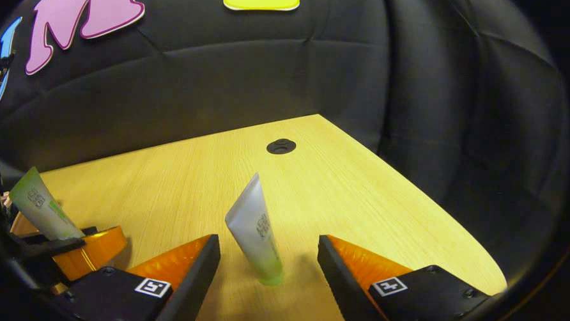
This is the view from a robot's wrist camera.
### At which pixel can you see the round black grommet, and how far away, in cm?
(x=282, y=145), 39.9 cm

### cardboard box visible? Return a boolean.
False

